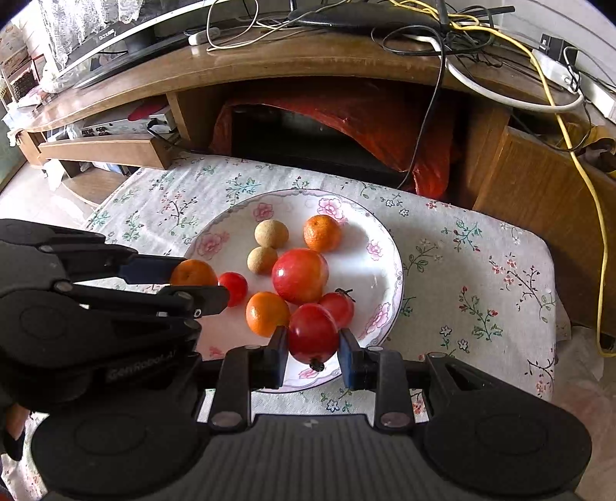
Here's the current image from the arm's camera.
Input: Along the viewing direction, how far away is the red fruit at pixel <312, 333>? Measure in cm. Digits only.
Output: 13.6
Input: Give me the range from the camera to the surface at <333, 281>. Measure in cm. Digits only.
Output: 23.9
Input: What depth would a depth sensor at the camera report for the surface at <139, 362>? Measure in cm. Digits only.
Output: 7.6
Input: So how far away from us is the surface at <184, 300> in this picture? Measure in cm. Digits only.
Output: 12.9
